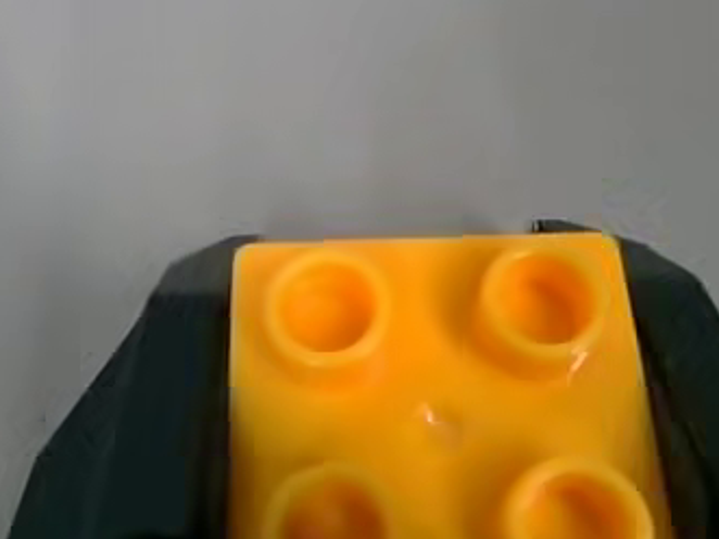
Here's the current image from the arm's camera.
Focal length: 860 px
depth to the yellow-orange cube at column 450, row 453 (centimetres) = 7
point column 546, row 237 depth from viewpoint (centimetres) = 7
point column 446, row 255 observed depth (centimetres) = 7
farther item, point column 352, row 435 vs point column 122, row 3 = point column 122, row 3
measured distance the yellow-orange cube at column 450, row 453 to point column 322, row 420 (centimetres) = 1
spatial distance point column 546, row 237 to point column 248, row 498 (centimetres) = 3
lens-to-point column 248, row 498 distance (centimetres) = 7
